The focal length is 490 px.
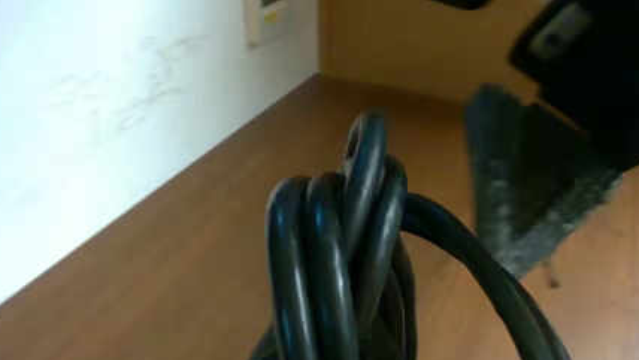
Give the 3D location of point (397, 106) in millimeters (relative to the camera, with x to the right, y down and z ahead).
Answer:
(152, -142, 929)

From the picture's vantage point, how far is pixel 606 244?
1.966 feet

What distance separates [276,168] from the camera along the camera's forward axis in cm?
76.0

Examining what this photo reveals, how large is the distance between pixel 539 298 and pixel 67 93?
1.888 feet

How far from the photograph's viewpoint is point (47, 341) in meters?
0.51

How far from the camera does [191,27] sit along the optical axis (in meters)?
0.69

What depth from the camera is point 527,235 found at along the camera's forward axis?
0.539ft

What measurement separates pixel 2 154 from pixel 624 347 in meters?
0.66

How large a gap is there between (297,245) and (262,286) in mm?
497

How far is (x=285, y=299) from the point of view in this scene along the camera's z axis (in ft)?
0.25

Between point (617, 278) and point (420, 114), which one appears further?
point (420, 114)

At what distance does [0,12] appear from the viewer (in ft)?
1.52

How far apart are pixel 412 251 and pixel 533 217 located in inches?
17.28

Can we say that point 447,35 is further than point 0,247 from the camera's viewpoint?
Yes

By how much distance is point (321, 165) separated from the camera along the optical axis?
2.509 ft

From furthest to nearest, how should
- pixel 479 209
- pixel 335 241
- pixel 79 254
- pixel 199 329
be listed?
1. pixel 79 254
2. pixel 199 329
3. pixel 479 209
4. pixel 335 241

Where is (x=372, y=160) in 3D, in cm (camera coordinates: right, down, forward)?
(1.0, -0.4, 9.4)

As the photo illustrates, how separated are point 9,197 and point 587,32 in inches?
22.08

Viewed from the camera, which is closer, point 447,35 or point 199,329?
point 199,329

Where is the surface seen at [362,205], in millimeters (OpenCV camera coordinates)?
(8, 5, 89)

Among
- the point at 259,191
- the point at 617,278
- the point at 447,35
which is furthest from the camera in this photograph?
the point at 447,35

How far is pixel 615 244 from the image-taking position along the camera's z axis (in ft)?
1.96

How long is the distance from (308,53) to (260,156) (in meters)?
0.32
